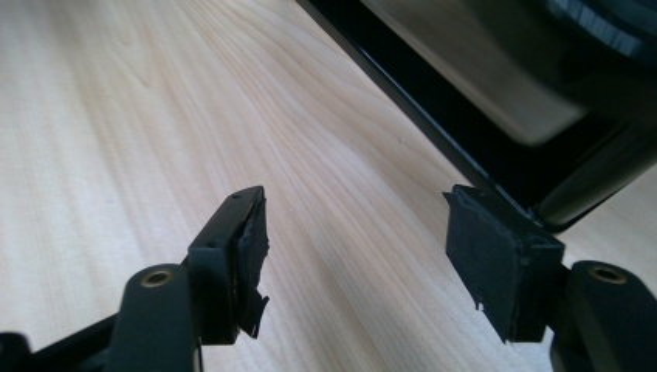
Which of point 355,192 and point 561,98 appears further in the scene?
point 355,192

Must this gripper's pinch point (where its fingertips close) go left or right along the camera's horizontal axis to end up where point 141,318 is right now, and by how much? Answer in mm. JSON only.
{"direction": "left", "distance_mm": 40}

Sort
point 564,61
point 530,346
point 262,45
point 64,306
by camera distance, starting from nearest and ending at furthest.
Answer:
1. point 564,61
2. point 530,346
3. point 64,306
4. point 262,45

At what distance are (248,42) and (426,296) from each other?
202 millimetres

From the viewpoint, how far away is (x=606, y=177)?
0.120m

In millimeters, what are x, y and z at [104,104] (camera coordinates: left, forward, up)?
(147, 221, 54)

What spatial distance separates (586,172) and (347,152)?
0.358 ft

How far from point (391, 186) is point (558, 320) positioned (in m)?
0.116

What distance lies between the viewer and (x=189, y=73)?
229mm

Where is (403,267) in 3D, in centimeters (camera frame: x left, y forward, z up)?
(-3.6, 16.0, -3.9)

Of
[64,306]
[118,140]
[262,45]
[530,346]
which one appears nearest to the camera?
[530,346]

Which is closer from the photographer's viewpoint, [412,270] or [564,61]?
[564,61]

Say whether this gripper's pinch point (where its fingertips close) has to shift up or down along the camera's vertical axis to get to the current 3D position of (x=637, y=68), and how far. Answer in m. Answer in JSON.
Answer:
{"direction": "up", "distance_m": 0.035}

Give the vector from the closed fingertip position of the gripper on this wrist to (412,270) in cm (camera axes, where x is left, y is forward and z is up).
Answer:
(-3.1, 4.7, -3.4)

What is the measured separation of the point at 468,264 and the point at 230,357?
0.114 m

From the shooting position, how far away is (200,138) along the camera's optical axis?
0.666 feet

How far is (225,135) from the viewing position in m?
0.202

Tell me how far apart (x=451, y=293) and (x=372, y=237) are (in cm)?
4.4

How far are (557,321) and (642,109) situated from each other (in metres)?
0.061

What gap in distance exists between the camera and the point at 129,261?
0.559 feet

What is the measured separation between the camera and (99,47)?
0.812 feet

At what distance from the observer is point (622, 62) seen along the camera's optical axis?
0.082m

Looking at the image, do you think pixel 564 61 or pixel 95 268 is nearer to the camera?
pixel 564 61

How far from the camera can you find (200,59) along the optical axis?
234 mm

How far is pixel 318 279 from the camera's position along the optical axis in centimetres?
16.0

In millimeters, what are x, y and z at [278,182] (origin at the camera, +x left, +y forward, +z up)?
(27, 186, 2)

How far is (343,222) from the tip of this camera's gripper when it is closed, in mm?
62
